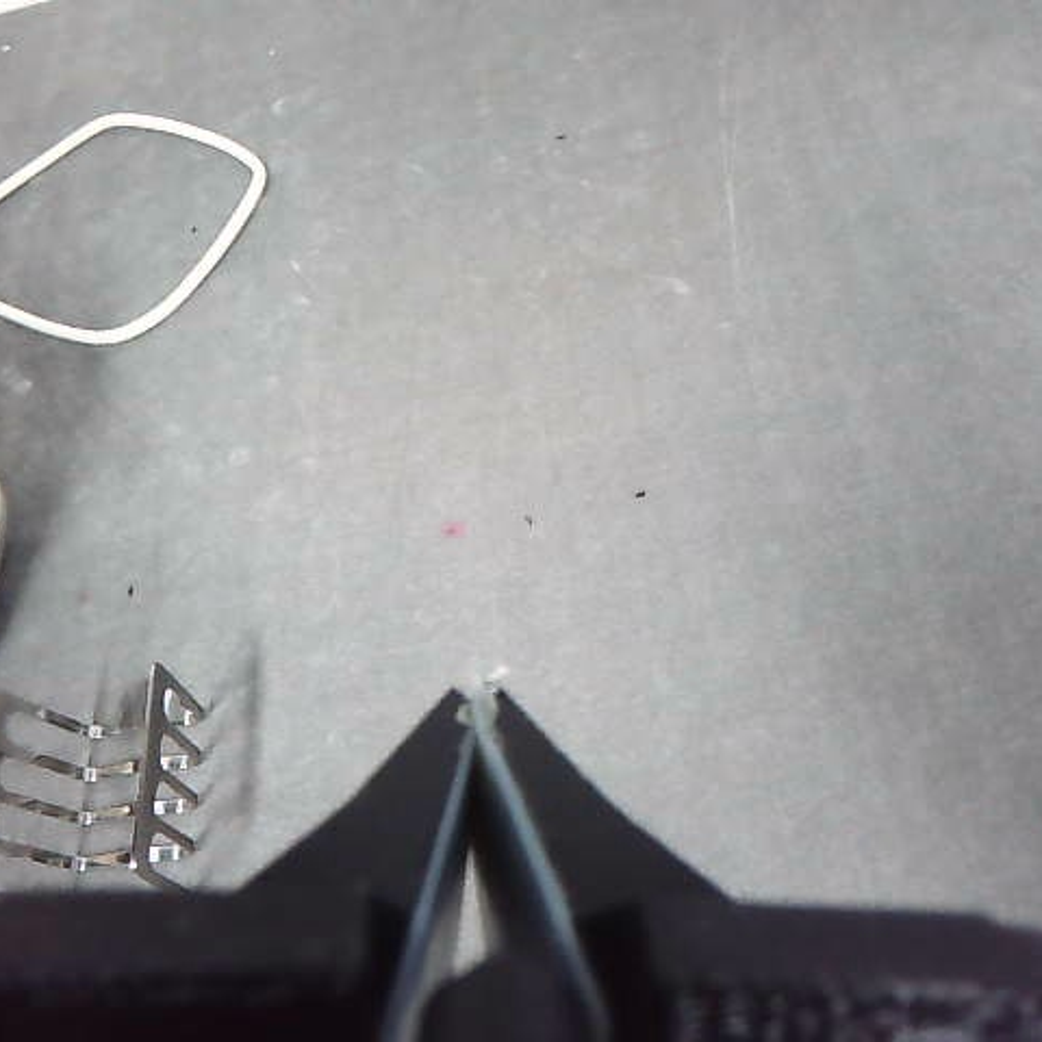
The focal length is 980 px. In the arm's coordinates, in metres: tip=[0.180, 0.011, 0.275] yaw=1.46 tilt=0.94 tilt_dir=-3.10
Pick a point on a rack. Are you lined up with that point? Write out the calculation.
Rack: pixel (87, 793)
Going straight down, the gripper lands at: (628, 970)
Gap right in the picture: about -0.227 m
Gap up in the picture: about 0.072 m
Picture right, in the arm's axes = (cos(yaw), sin(yaw)) = (cos(1.46), sin(1.46)) = (0.111, 0.994)
Picture up, in the arm's axes = (-sin(yaw), cos(yaw)) = (-0.994, 0.111)
Move = gap right * picture right + gap up * picture up = -0.227 * (0.111, 0.994) + 0.072 * (-0.994, 0.111) = (-0.097, -0.218) m
Target = tip + move = (0.180, 0.011) + (-0.097, -0.218) = (0.083, -0.207) m
Distance to move = sqrt((-0.097)^2 + (-0.218)^2) = 0.239 m
Lined up (within 0.02 m)? 0.239 >= 0.02, so no
